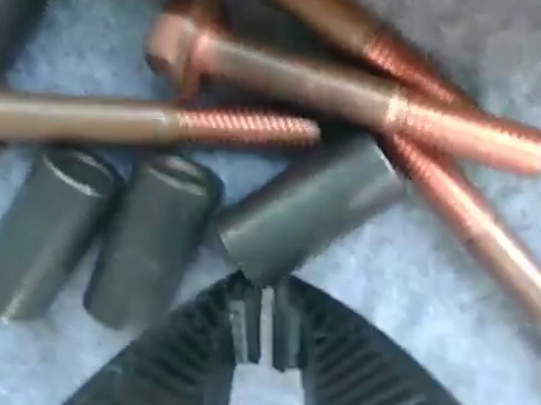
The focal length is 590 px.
* **camera-to-dark sleeve distance (metres):** 0.114
* **the dark sleeve - width (metres):** 0.017
* **the dark sleeve measured length (metres):** 0.036
